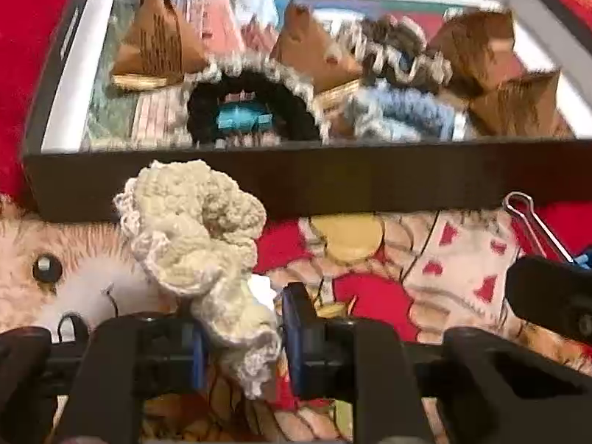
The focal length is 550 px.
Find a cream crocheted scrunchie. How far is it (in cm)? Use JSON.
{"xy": [196, 238], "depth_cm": 12.2}
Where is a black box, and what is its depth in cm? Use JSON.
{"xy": [347, 176], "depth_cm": 20.8}
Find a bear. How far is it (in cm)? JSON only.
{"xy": [17, 282], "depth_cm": 19.2}
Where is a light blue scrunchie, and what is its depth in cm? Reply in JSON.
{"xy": [400, 120], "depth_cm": 25.0}
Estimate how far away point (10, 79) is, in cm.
28.1
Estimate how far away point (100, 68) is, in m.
0.29
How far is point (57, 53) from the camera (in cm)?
25.0
